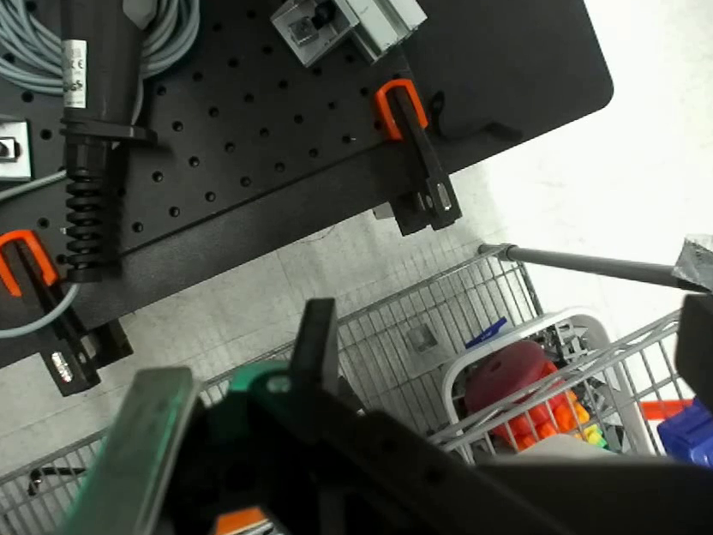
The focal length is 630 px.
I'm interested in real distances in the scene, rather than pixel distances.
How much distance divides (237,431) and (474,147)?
0.33 metres

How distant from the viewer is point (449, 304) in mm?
980

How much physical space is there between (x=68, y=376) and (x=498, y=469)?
0.32 metres

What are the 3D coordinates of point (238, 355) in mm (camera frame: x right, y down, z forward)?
(-174, 131, 956)

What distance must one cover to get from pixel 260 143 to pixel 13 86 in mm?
136

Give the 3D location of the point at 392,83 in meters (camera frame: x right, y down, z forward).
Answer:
(0.022, -0.110, 0.375)

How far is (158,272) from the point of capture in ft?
1.26

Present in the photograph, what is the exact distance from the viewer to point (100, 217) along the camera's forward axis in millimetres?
355

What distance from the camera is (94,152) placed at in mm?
345

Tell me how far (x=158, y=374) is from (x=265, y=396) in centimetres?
2.0

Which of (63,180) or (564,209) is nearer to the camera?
(63,180)

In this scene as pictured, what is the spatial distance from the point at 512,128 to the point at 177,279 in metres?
0.23

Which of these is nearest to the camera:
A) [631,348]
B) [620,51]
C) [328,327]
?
[328,327]

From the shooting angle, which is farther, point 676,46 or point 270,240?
point 676,46

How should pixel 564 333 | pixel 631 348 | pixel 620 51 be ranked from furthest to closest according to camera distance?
1. pixel 620 51
2. pixel 564 333
3. pixel 631 348

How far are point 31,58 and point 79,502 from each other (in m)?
0.33

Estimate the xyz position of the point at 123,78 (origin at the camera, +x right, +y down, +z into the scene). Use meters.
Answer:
(-0.123, -0.100, 0.341)

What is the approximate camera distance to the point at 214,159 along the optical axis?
378 mm

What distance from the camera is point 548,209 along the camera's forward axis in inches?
38.88

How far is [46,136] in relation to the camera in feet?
1.21

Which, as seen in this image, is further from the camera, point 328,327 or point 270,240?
point 270,240

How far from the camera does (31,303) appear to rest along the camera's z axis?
36.4 cm

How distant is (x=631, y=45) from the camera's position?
38.79 inches
